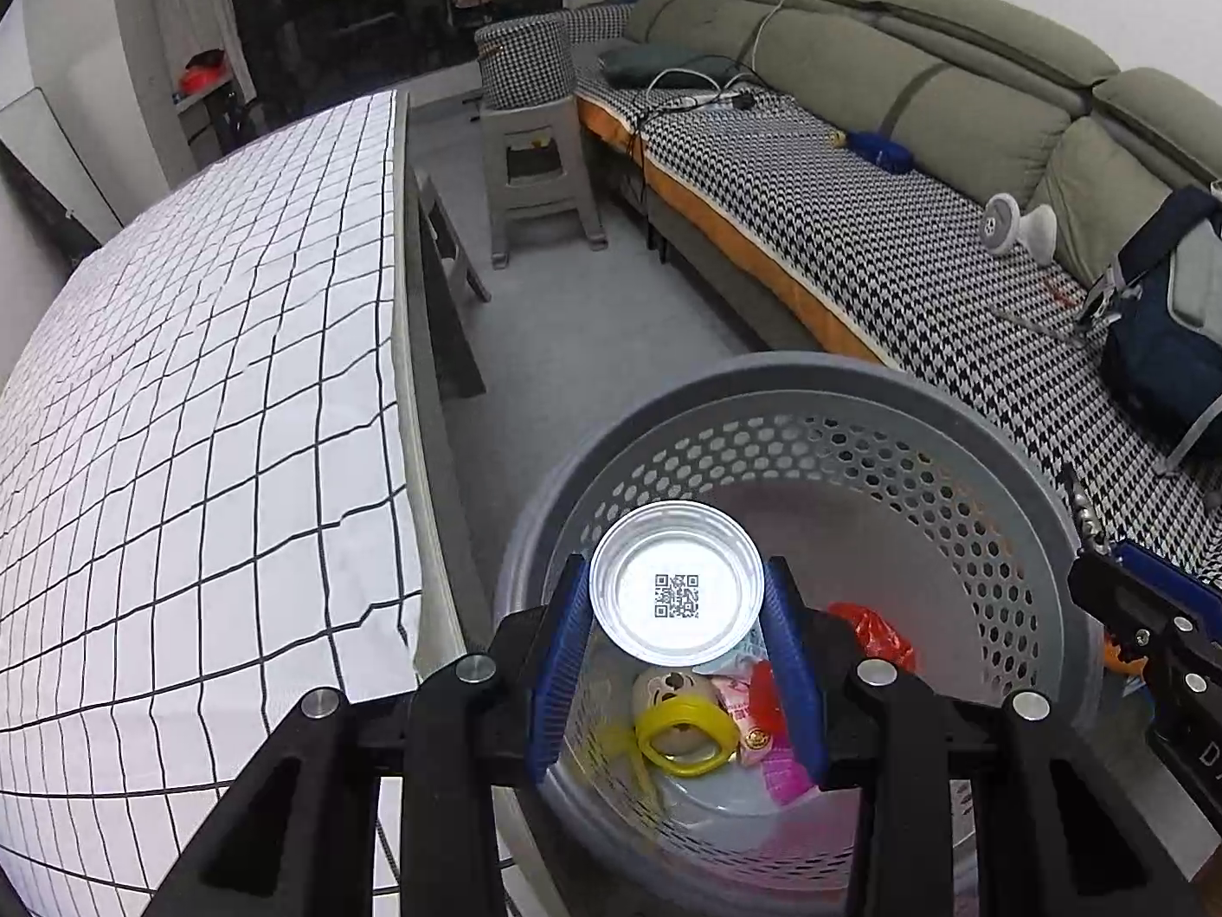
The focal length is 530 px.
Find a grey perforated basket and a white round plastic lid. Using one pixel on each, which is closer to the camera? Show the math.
Grey perforated basket: at (837, 441), depth: about 30.1 cm
White round plastic lid: at (673, 570), depth: about 12.7 cm
Depths: 12.7 < 30.1
Closer: white round plastic lid
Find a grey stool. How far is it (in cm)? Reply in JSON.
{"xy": [534, 151], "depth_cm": 140.6}
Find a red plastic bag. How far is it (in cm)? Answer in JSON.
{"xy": [880, 641], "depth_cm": 32.2}
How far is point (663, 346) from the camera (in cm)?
132.5
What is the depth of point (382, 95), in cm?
65.8
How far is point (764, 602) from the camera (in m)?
0.117
